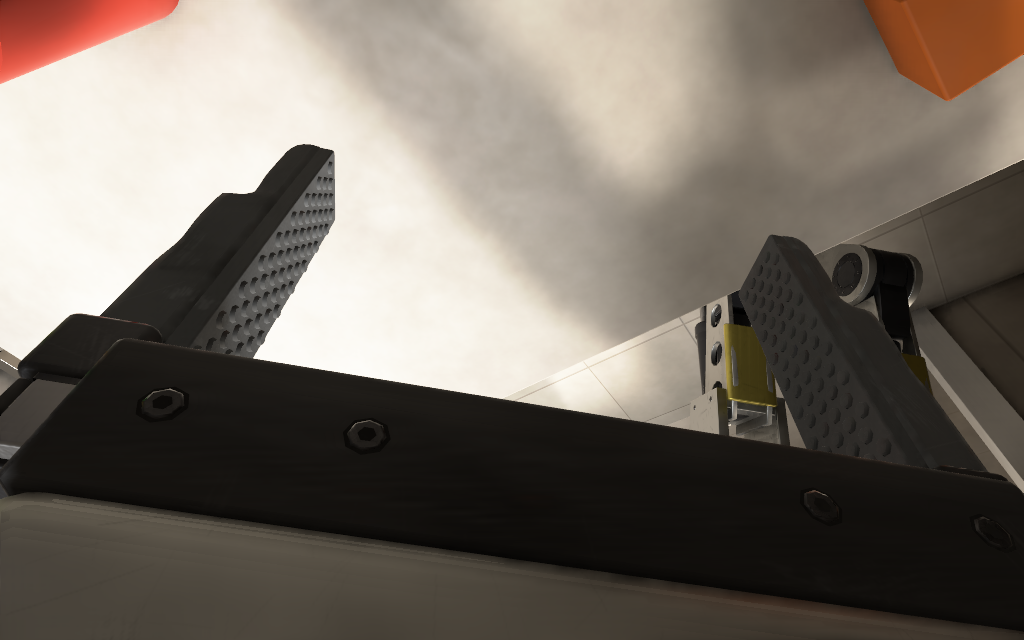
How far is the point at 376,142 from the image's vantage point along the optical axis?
0.36 meters

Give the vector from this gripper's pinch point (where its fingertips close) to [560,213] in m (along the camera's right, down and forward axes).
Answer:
(0.022, -0.046, 0.230)

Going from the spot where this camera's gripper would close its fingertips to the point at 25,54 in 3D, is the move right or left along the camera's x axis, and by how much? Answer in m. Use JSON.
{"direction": "left", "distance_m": 0.194}

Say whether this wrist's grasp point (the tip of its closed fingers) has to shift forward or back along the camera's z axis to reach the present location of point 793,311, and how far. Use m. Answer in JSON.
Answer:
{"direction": "back", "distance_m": 0.019}

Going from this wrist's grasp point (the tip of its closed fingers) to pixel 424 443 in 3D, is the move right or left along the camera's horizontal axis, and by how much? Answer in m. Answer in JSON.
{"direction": "left", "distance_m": 0.019}

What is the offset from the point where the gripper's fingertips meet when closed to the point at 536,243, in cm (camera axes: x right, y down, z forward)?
(0.7, -2.8, 24.5)

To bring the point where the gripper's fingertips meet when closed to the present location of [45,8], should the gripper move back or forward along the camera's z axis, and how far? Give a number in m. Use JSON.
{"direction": "forward", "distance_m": 0.071}

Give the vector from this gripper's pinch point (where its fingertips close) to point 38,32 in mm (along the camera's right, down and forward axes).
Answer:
(-191, -85, 70)

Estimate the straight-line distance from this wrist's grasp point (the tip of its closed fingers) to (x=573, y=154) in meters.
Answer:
0.22

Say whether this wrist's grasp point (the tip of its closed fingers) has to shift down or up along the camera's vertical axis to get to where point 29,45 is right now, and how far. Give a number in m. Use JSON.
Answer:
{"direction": "up", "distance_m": 0.079}

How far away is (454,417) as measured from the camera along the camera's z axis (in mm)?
64

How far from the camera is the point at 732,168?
0.36m

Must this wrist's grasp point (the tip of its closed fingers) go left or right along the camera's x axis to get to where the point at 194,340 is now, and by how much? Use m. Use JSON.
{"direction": "left", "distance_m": 0.056}

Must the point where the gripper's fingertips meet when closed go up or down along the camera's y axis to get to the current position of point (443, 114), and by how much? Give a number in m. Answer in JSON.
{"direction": "up", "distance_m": 0.098}

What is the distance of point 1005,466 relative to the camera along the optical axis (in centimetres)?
120.8

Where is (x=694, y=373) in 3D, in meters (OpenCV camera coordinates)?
(0.537, 0.157, 1.693)

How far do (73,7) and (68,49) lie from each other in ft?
0.06

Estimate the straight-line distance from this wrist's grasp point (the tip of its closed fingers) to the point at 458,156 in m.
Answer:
0.23

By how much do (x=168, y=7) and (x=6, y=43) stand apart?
118 mm
